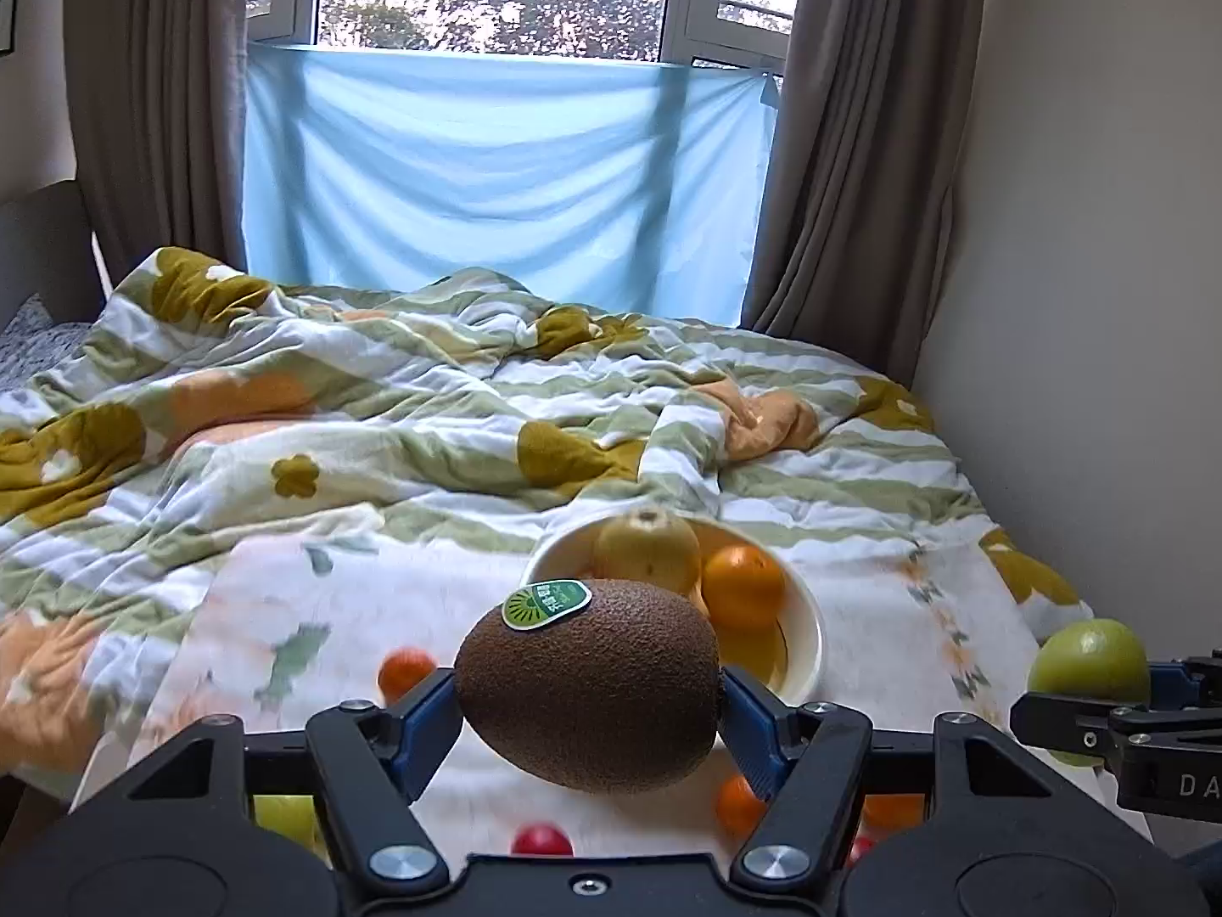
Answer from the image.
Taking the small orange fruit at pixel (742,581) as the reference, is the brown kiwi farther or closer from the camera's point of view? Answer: closer
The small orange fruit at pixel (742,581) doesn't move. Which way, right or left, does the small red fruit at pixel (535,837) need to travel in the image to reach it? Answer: right
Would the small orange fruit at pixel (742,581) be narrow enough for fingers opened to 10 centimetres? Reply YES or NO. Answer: YES
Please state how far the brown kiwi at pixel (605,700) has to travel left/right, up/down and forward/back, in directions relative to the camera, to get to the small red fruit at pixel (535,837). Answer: 3.0 centimetres to the left, then 11.3 centimetres down, then 16.1 centimetres forward
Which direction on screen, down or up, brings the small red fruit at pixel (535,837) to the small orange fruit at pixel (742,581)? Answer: up
